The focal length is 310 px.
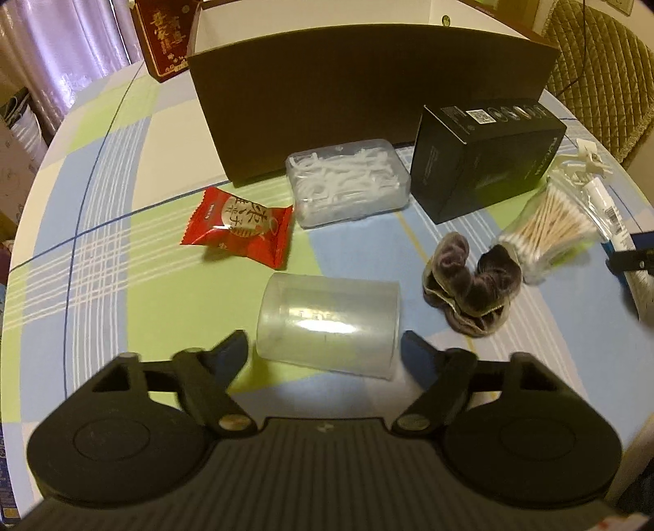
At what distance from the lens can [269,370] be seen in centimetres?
16.8

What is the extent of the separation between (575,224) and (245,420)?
23.3 centimetres

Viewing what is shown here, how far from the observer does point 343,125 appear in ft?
0.727

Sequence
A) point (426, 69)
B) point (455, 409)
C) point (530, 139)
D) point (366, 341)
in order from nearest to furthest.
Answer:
point (455, 409), point (366, 341), point (530, 139), point (426, 69)

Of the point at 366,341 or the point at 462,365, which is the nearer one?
the point at 462,365

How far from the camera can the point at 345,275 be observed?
0.199 meters

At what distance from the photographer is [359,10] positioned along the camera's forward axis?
12.60 inches

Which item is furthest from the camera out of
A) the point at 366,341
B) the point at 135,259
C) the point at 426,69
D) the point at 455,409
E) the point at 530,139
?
the point at 135,259

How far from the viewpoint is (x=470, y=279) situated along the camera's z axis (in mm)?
153

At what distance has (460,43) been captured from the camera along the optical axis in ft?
0.562

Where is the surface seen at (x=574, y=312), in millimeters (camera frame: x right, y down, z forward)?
(191, 39, 173)

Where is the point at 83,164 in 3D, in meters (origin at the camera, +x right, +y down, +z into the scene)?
(-0.301, -0.120, 0.277)

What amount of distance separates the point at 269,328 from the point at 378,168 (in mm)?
139

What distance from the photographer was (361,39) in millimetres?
159

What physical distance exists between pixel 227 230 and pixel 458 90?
0.219 meters

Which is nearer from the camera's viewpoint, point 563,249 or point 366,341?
point 366,341

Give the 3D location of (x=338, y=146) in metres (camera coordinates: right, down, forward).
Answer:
(0.010, -0.090, 0.226)

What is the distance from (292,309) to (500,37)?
0.861ft

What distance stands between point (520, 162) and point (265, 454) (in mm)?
238

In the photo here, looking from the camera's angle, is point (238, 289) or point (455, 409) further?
point (238, 289)

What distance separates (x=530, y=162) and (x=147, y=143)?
377mm

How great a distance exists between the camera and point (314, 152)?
0.223m

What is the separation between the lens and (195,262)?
0.207m
